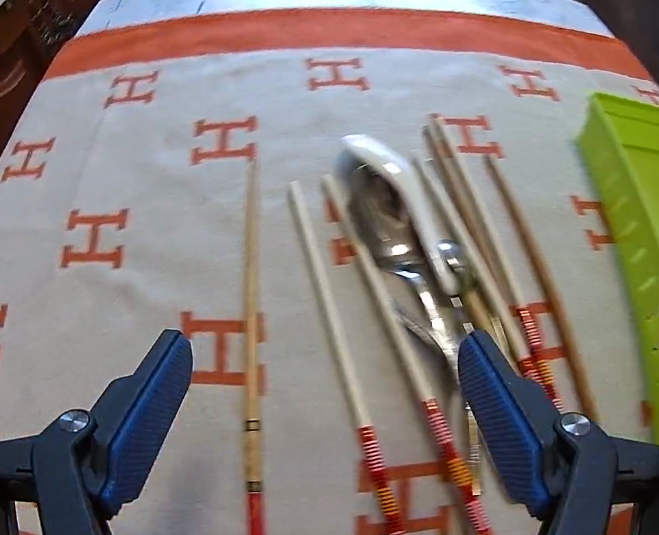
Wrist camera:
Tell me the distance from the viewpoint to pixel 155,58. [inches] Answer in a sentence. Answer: Pixel 155,58 has a depth from the camera of 13.0 in.
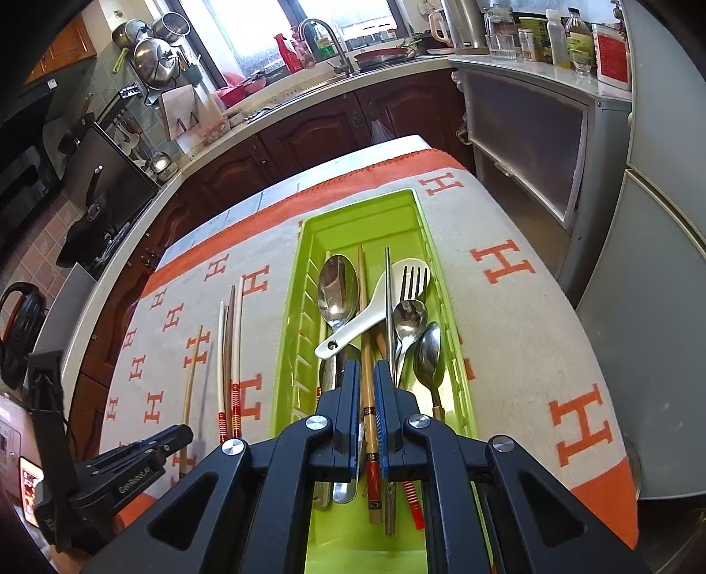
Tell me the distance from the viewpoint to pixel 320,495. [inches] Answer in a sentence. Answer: Pixel 320,495 has a depth from the camera of 5.9 in.
